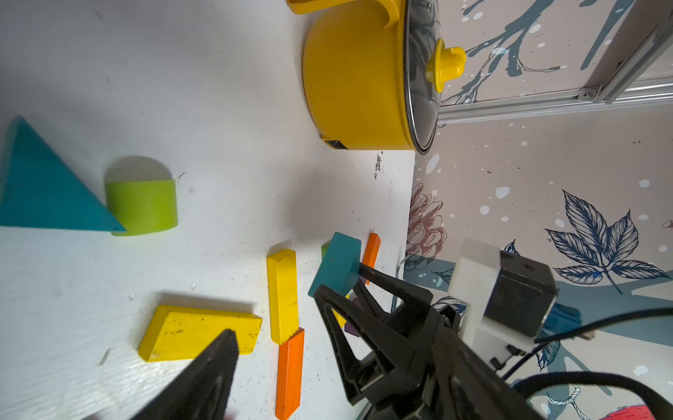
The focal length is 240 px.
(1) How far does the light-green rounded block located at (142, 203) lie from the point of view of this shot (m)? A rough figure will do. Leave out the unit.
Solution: 0.14
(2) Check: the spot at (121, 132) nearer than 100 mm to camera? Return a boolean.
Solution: false
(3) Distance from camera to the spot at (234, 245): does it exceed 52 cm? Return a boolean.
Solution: false
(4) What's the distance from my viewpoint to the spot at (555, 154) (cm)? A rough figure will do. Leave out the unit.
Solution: 60
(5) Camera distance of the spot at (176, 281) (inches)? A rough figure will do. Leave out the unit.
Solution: 7
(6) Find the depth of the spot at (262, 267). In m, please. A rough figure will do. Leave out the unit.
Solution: 0.24
